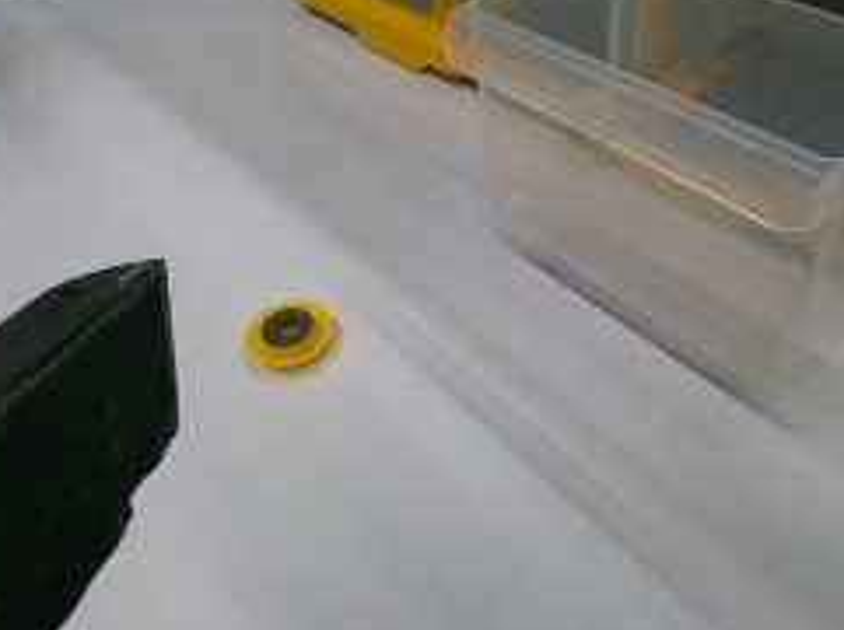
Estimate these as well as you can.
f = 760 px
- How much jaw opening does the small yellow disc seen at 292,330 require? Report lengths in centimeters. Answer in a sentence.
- The small yellow disc seen at 292,330 has a width of 2.9 centimeters.
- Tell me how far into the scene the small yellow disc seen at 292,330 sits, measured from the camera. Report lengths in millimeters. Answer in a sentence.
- The small yellow disc seen at 292,330 is at a depth of 264 millimeters.
